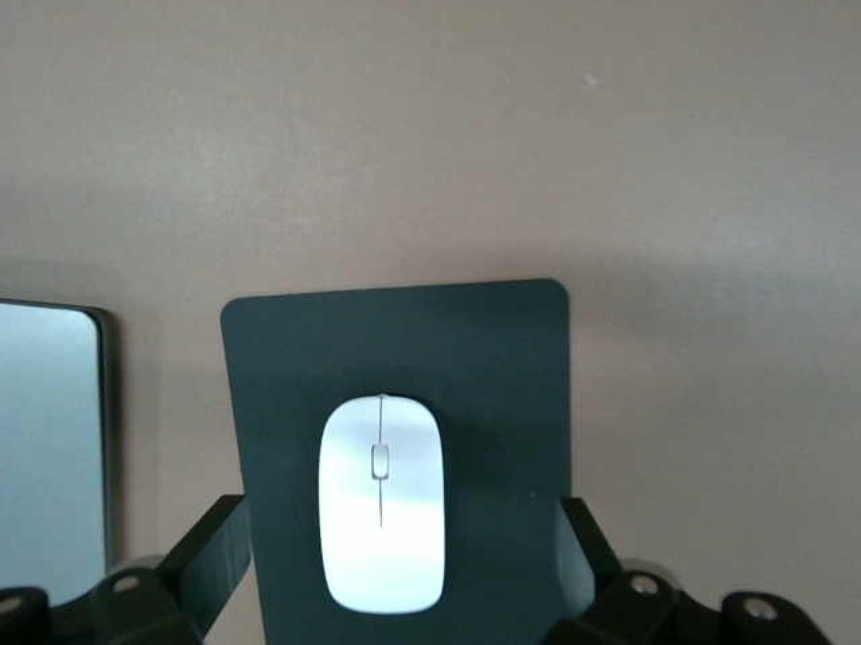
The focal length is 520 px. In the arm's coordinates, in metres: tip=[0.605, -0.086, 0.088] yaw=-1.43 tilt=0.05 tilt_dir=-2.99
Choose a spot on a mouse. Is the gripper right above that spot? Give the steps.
Mouse: at (381, 446)
Spot straight below the gripper: (412, 439)
Gap right in the picture ≈ -0.014 m
Gap up in the picture ≈ -0.002 m
Picture right, in the arm's axes = (cos(yaw), sin(yaw)) = (cos(-1.43), sin(-1.43)) = (0.140, -0.990)
Picture up, in the arm's axes = (-sin(yaw), cos(yaw)) = (0.990, 0.140)
Move = gap right × picture right + gap up × picture up = -0.014 × (0.140, -0.990) + (-0.002) × (0.990, 0.140) = (-0.004, 0.014) m
Target = tip + move = (0.605, -0.086) + (-0.004, 0.014) = (0.601, -0.072) m
Distance to move = √((-0.004)² + 0.014²) = 0.015 m
Lined up (within 0.02 m)? 0.015 < 0.02, so yes
